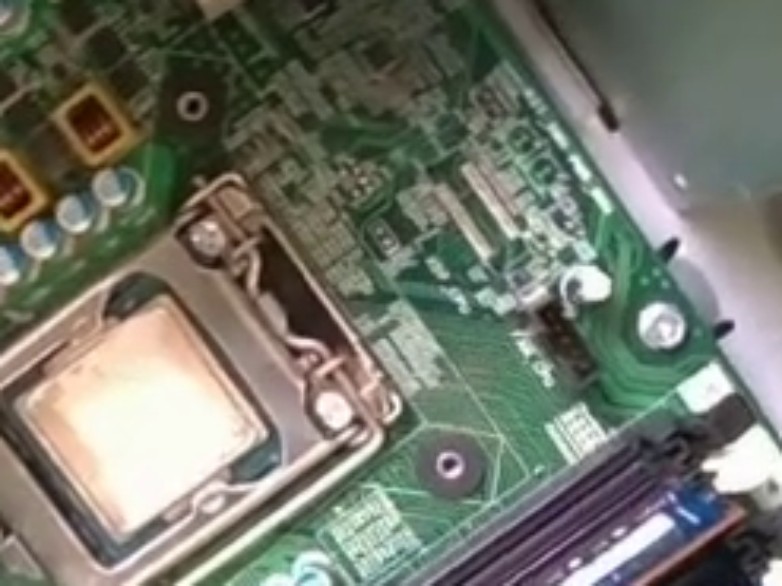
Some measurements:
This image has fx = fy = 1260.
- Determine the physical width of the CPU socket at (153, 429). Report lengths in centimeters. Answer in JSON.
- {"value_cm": 6.7}
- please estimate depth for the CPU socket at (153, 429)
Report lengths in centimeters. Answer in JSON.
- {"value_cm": 21.1}
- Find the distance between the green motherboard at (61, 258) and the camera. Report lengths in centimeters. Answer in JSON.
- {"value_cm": 21.1}
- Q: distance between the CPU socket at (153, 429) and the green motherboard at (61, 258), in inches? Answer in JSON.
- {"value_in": 1.3}
